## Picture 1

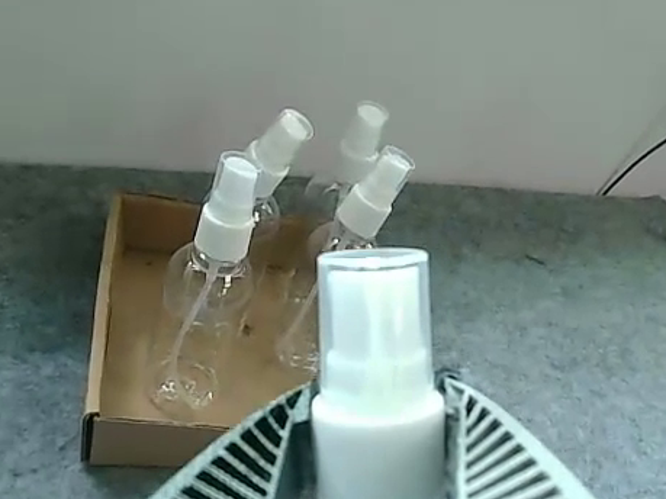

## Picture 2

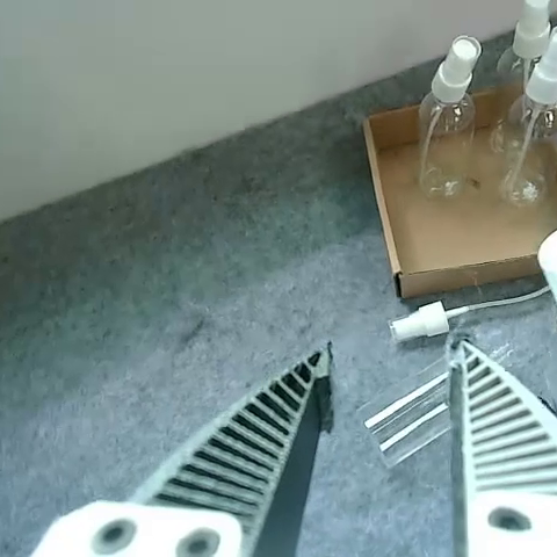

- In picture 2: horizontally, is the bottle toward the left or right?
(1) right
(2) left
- 1
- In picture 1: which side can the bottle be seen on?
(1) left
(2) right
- 1
